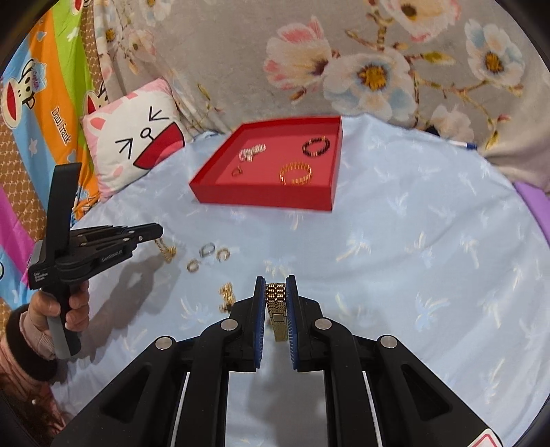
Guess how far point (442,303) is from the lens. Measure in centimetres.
It's 16.6cm away.
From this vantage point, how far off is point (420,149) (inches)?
I'd say 12.9in.
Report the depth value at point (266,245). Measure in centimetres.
27.4cm, roughly.
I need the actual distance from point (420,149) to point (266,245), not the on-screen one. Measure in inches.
I get 13.9in.
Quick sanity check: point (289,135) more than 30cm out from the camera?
yep
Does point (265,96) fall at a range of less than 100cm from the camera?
yep
